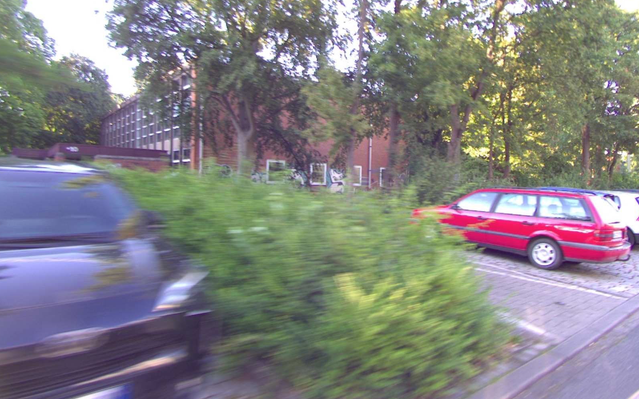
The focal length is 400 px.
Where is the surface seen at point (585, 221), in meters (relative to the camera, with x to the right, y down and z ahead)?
(4.67, 0.38, 6.79)

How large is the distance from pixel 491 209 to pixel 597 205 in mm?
1868

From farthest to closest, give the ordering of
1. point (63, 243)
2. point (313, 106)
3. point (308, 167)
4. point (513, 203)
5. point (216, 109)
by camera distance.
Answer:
point (308, 167)
point (216, 109)
point (313, 106)
point (513, 203)
point (63, 243)

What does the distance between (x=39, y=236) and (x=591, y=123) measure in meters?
22.8

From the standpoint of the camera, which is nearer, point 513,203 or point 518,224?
point 518,224

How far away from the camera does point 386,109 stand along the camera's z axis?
37.2ft

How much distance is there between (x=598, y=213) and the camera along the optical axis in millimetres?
6723

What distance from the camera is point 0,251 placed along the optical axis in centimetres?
217

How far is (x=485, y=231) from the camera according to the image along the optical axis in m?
8.19

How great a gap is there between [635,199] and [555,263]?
16.6ft

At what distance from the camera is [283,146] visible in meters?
22.8

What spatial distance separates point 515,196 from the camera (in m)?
7.91

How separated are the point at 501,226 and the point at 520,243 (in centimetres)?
48

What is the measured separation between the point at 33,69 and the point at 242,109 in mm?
13714

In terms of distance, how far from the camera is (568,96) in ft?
48.0

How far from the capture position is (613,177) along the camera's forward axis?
23.8 meters

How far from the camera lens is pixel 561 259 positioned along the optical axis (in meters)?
7.06

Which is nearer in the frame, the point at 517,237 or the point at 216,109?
the point at 517,237

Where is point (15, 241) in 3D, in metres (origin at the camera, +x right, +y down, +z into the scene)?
(-1.76, 0.24, 2.38)

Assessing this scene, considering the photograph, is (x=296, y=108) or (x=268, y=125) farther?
(x=268, y=125)

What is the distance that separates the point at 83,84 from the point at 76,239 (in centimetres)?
406

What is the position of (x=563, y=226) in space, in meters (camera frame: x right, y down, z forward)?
(4.40, 0.46, 7.01)

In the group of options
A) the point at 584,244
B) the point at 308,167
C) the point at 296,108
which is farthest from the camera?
the point at 308,167
